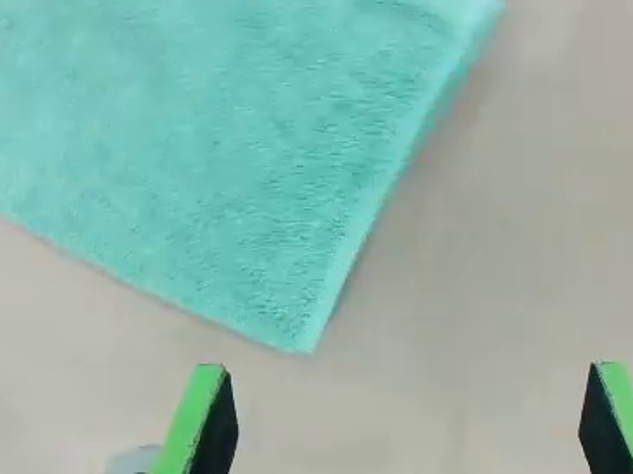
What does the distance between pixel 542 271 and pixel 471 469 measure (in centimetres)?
10.9

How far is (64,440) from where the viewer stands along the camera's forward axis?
1.000ft

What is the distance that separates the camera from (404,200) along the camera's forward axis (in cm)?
25.0

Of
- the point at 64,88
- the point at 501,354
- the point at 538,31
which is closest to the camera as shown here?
the point at 538,31

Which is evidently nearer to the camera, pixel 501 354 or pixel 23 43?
pixel 23 43

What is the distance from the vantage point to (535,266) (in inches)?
10.01

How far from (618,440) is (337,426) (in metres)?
0.19

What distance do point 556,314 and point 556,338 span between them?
0.01 meters

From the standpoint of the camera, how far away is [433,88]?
23.4 centimetres

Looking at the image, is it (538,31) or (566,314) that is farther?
(566,314)

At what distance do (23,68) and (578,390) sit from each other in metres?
0.29

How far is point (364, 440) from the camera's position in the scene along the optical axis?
0.946 feet

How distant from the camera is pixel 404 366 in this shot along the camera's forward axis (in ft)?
0.90

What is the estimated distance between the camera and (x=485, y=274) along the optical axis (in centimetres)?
25.7

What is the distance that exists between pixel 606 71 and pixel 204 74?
160mm

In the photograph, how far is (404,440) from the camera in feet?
0.94

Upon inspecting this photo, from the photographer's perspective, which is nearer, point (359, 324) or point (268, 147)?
point (268, 147)

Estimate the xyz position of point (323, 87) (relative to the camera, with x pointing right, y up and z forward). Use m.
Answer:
(0.002, 0.058, 0.237)

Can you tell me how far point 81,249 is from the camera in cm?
26.8

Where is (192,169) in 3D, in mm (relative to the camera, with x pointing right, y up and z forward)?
(-51, 27, 252)

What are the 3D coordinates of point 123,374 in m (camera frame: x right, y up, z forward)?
(-0.093, -0.066, 0.287)

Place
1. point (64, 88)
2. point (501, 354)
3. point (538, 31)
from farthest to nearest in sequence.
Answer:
point (501, 354)
point (64, 88)
point (538, 31)

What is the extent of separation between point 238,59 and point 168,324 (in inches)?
4.76
